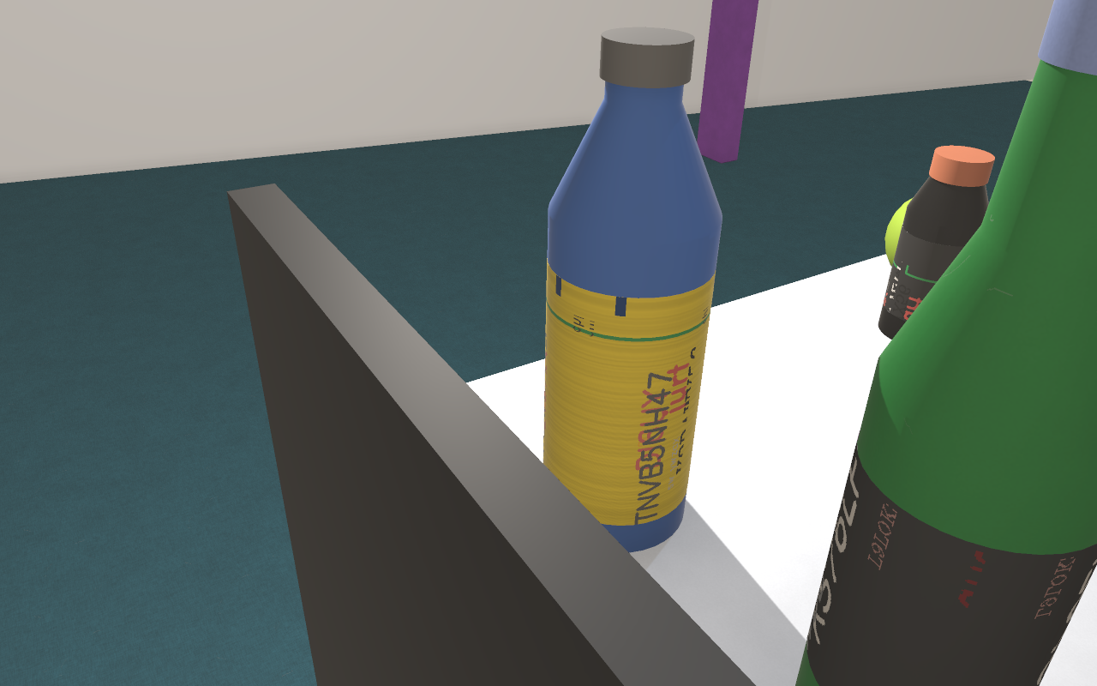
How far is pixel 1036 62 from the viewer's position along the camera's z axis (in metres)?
4.96

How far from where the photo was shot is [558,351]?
12.33 inches

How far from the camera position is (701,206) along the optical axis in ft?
0.93

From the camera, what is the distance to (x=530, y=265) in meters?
2.67

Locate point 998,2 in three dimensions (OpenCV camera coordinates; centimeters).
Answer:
(247.2, -187.0, 464.0)

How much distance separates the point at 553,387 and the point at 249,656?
1.25m

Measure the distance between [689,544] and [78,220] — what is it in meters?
3.10

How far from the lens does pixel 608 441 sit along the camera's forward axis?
31.7cm

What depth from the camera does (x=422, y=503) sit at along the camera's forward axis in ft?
0.74

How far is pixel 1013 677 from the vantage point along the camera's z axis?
0.21 metres

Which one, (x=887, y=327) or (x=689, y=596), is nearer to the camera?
(x=689, y=596)

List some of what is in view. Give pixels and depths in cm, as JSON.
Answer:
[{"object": "bottle", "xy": [936, 229], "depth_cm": 45.8}]

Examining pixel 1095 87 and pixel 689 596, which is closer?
pixel 1095 87

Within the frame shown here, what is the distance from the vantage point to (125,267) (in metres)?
2.60

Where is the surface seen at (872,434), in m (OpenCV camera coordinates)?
(0.079, 0.022, 0.207)

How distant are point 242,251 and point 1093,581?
0.37 metres

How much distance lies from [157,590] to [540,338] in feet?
3.69

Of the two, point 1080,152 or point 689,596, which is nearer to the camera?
point 1080,152
